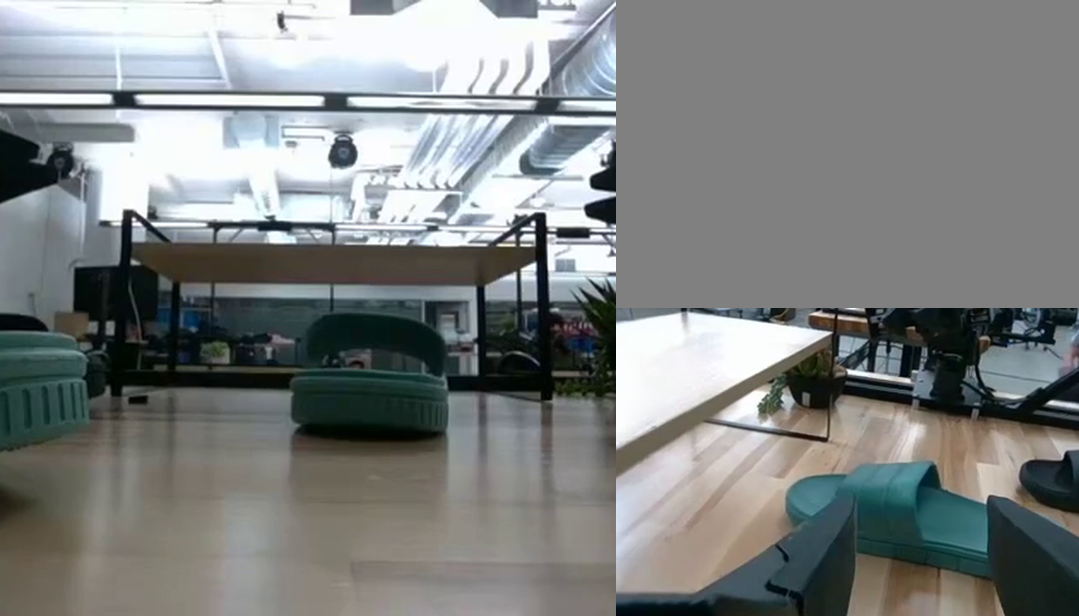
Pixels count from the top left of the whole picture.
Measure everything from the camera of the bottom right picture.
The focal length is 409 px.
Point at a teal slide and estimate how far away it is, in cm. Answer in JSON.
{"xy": [903, 507], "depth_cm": 35.3}
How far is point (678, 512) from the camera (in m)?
0.385
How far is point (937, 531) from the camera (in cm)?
36.5
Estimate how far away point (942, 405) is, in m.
0.744
